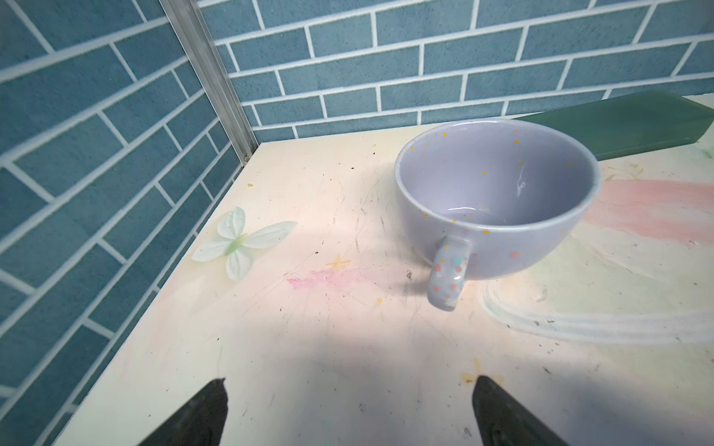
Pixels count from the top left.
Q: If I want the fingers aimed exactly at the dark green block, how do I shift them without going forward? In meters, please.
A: 0.309 right, 0.075 up
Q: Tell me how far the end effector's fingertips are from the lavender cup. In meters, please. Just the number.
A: 0.200
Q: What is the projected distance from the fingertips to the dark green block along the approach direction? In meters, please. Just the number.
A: 0.216
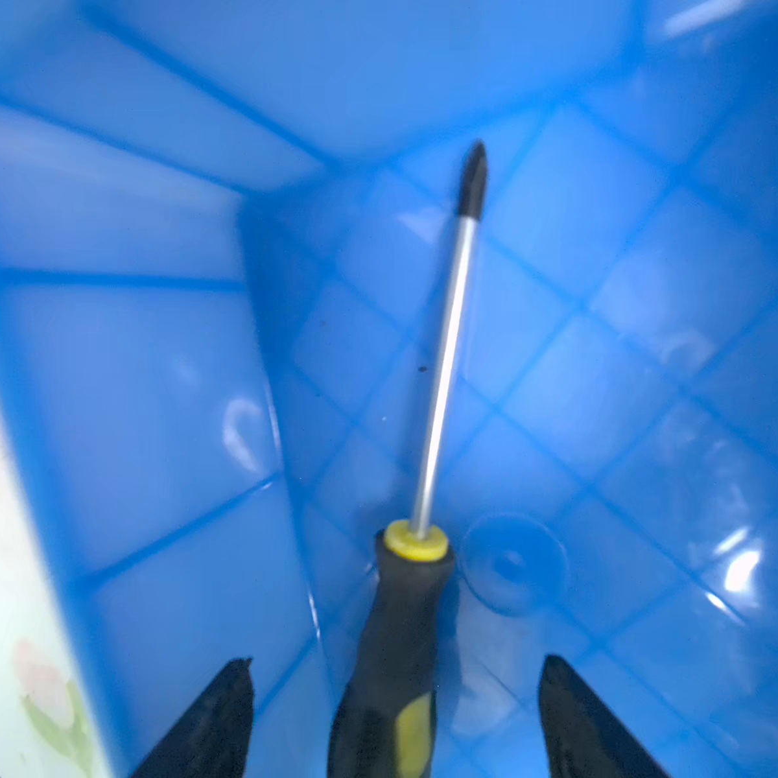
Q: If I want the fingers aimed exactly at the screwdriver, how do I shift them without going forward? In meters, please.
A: 0.001 left, 0.014 down
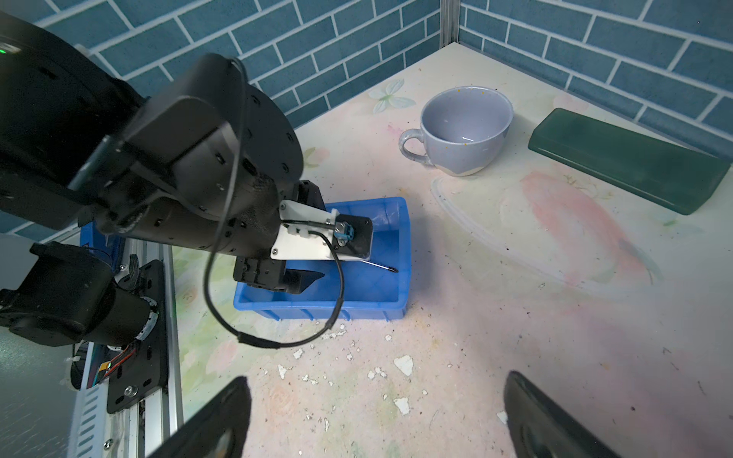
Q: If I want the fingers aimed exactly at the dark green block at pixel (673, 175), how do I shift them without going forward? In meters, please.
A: 0.365 right, 0.013 up
